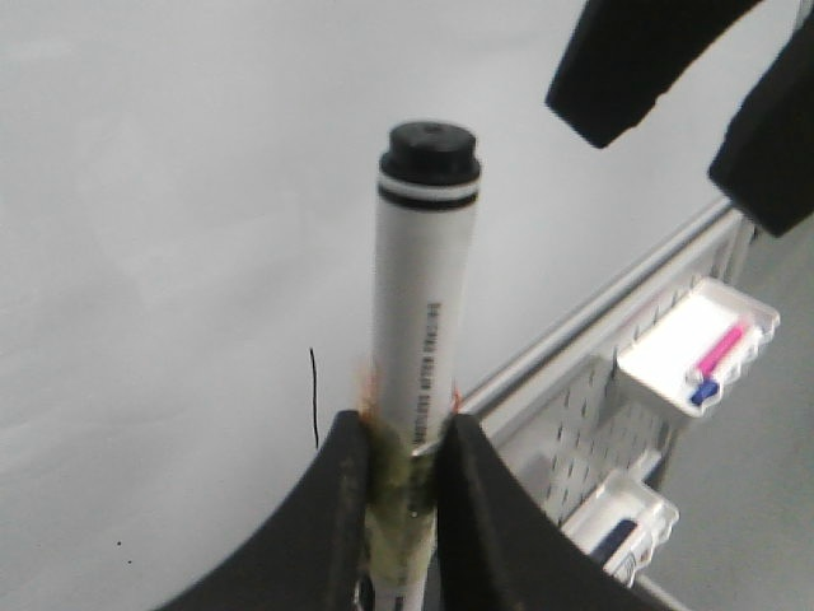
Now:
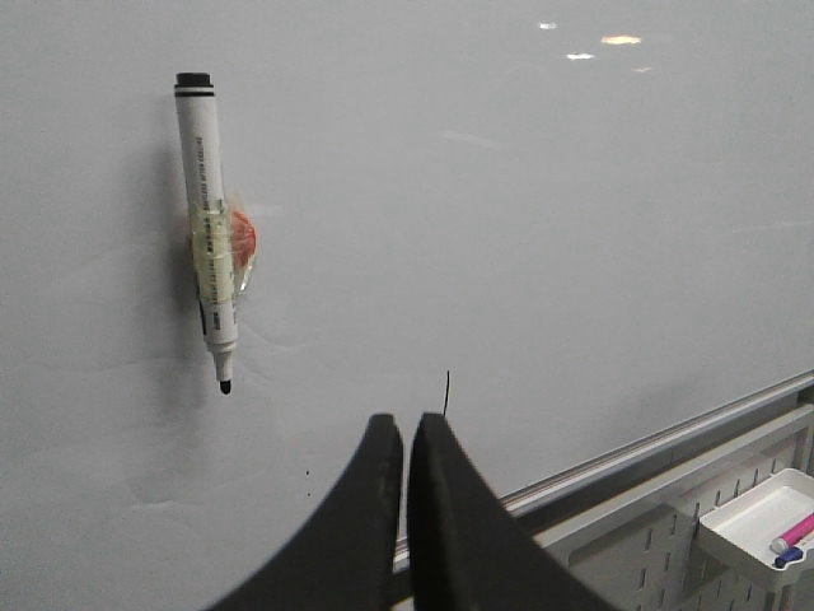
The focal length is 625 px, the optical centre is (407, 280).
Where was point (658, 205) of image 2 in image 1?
hidden
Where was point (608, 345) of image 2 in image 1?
[525, 238]
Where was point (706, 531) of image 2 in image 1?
[624, 376]
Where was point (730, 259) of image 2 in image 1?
[677, 84]
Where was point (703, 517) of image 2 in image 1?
[622, 359]
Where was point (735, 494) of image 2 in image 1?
[653, 322]
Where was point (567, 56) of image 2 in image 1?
out of view
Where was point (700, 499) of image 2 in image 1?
[618, 340]
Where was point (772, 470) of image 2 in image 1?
[691, 284]
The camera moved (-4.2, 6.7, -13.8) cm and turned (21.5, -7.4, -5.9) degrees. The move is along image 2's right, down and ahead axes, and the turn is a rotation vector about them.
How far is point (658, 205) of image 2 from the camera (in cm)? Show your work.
In image 1: hidden, so can't triangulate
Depth: about 46.9 cm
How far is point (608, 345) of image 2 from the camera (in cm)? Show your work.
In image 1: (525, 238)
Lens distortion: small
Without the rotation = (525, 238) rotated by (-21.5, 7.4, 5.9) degrees = (612, 500)
Disparity in y = 500 - 345 = 155 px
Pixels from centre = 500 - 280 = 220 px
Depth = (focal length * move down - pixels from centre * move ahead) / disparity = (625 * 6.7 - 220 * (-13.8)) / 155 = (4187.5 - (-3036)) / 155 = 7223.5 / 155 = 46.6 cm
